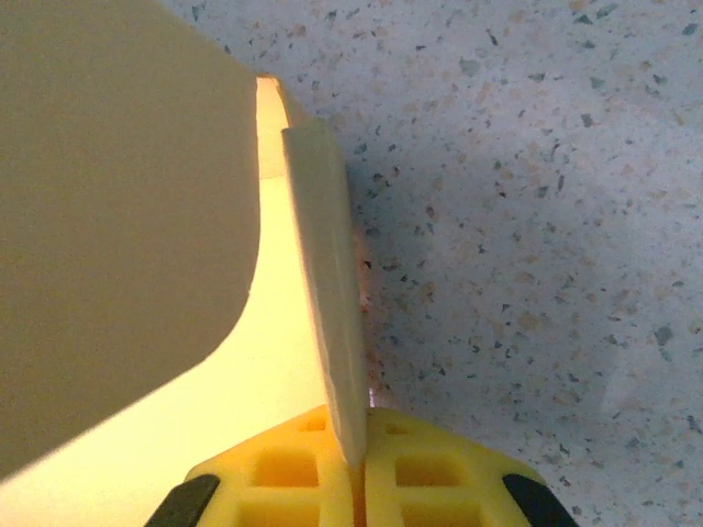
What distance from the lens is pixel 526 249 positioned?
0.097 metres

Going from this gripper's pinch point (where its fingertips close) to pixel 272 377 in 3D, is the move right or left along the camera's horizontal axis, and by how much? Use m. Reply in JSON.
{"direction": "left", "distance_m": 0.023}

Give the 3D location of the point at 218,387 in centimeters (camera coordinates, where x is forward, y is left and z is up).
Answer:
(11.9, 3.7, -3.3)

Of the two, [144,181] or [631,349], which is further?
[631,349]

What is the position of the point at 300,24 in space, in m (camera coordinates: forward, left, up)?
(0.105, 0.013, 0.060)

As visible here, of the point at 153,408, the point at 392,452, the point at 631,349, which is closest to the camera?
the point at 392,452

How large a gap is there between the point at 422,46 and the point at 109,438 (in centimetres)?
13.8

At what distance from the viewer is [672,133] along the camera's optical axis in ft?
0.280

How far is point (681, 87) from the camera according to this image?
8.4cm

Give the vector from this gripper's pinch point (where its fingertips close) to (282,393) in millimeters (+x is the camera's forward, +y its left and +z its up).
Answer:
(23, 20, 1)

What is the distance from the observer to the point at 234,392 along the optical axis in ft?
0.388

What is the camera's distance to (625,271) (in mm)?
92

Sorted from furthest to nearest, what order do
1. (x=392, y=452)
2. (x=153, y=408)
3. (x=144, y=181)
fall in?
(x=153, y=408) > (x=392, y=452) > (x=144, y=181)

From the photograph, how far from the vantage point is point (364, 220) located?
0.354 ft

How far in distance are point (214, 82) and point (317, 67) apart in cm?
5.2

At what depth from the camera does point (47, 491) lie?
0.136 m

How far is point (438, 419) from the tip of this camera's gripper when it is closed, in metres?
0.028

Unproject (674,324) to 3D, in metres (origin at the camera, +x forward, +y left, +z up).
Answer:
(0.091, -0.069, -0.012)

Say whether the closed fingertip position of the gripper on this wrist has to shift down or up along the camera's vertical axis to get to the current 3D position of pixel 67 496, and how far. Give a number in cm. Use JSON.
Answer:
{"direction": "down", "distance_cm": 3.8}

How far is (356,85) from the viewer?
103mm

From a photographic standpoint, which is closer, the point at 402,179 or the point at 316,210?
the point at 316,210

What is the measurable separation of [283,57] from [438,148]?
0.046 meters

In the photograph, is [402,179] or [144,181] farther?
[402,179]

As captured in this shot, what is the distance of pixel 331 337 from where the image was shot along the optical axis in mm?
66

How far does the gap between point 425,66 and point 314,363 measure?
0.077 m

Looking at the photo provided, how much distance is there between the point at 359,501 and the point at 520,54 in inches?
3.63

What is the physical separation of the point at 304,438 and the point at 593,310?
68mm
